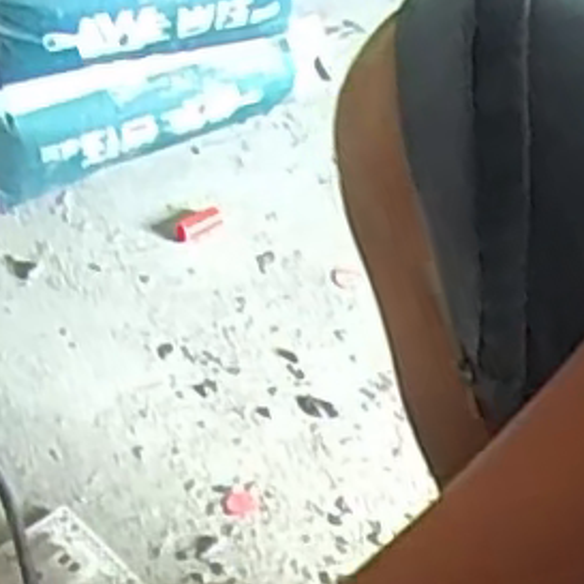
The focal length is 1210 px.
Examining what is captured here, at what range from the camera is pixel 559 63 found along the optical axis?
1.204 feet

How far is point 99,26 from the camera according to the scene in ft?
2.844

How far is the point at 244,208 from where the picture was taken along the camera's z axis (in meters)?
0.979

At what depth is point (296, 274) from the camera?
935mm

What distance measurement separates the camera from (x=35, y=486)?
786 millimetres

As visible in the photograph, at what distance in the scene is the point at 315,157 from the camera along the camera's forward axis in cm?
104.7

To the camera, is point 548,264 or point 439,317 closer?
point 548,264

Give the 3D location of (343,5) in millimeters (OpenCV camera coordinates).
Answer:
(52, -292, 1231)

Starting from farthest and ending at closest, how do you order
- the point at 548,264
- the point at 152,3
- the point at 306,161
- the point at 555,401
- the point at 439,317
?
1. the point at 306,161
2. the point at 152,3
3. the point at 439,317
4. the point at 548,264
5. the point at 555,401

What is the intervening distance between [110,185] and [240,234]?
10.9 centimetres

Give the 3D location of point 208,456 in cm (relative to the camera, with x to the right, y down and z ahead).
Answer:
(-5.6, 11.2, 82.1)

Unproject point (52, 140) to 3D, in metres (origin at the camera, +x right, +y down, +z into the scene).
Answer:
(-0.178, -0.113, 0.905)

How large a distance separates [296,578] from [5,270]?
324mm

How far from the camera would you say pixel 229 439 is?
32.72 inches

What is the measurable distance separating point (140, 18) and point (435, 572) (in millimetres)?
633

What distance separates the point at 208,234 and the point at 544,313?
1.949 ft

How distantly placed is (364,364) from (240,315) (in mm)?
100

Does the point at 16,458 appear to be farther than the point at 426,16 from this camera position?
Yes

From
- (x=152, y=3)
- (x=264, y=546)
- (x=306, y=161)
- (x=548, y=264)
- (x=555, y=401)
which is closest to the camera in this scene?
(x=555, y=401)

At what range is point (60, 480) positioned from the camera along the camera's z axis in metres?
0.796

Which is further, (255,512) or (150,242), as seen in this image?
(150,242)

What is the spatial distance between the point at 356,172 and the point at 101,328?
496 millimetres

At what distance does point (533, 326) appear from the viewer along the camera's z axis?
380 millimetres
